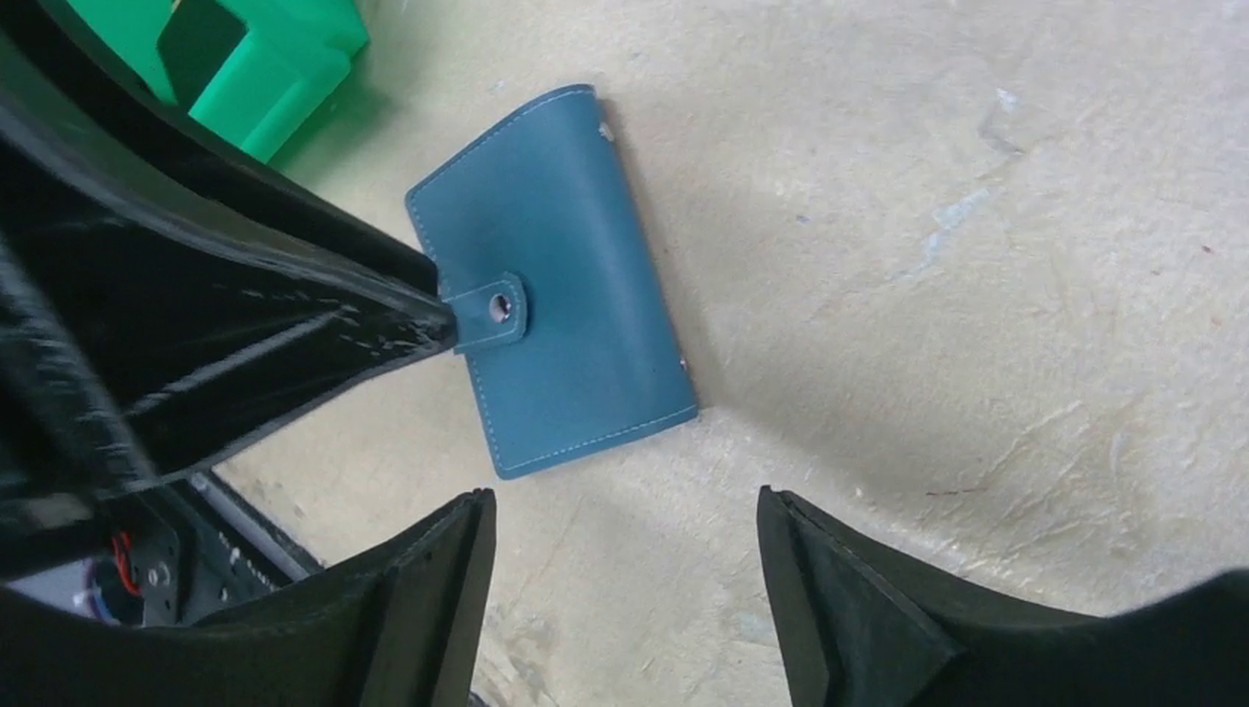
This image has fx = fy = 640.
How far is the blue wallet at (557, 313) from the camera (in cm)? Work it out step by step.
Real size ≈ 10.3 cm
Endpoints: (495, 127), (602, 448)
Size in pixels = √((602 − 495)² + (448 − 127)²) = 338 px
Distance = focal length × real size / size in pixels = 640 × 10.3 / 338 = 19.5 cm
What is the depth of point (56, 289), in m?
0.11
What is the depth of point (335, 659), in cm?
6.8
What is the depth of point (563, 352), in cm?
19.6
